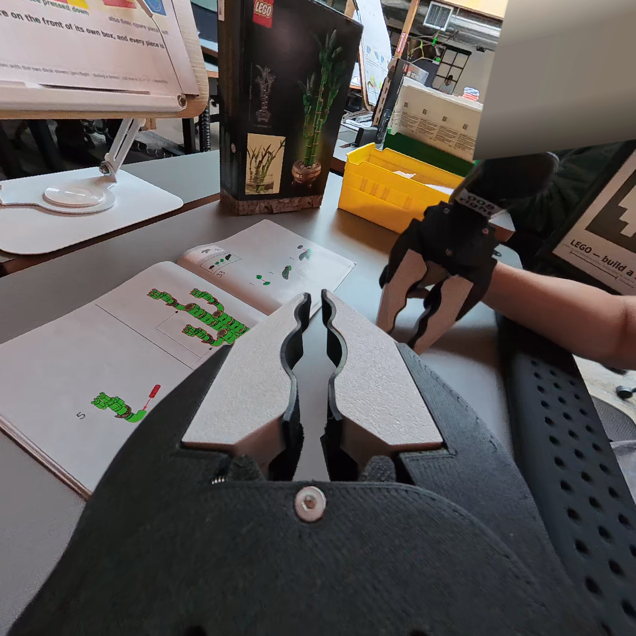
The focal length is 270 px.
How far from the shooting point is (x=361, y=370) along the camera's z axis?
8.4 centimetres

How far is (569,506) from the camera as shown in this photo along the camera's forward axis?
0.681 feet

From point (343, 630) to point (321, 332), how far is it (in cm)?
26.9

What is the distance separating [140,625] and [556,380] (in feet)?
1.361

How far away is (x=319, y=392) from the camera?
9.81 inches

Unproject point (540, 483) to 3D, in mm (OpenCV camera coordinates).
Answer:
(184, 137, 221)

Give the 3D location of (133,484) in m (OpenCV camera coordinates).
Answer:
(-0.039, 0.036, 0.057)

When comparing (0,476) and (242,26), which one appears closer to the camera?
(0,476)

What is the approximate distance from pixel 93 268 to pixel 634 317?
2.047 feet

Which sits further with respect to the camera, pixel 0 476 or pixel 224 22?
pixel 224 22

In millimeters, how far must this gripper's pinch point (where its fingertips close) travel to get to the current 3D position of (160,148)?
2864

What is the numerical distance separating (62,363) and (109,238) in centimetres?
18.5

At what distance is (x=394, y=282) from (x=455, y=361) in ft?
0.495

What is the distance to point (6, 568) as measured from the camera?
0.134 m

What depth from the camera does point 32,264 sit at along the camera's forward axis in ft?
0.896

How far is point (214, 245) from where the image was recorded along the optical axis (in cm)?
36.1

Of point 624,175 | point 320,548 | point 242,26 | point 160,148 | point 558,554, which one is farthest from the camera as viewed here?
point 160,148

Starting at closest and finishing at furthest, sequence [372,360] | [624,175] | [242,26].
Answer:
[372,360] → [242,26] → [624,175]

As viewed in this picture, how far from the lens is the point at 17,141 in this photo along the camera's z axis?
66.75 inches

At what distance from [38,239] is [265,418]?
0.379 metres

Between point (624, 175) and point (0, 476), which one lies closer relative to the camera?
point (0, 476)

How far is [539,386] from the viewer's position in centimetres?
30.1

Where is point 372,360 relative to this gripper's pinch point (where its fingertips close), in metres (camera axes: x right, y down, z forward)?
(0.019, 0.028, -0.064)

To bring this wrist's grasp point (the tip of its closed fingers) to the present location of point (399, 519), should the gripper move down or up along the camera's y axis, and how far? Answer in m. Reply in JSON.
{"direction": "down", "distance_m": 0.051}

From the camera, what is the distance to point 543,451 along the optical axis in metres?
0.239

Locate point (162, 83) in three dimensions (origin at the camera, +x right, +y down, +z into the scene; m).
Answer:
(-0.179, -0.269, 0.306)

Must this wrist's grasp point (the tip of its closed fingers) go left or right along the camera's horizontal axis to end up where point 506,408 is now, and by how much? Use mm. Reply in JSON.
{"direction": "right", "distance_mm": 208}
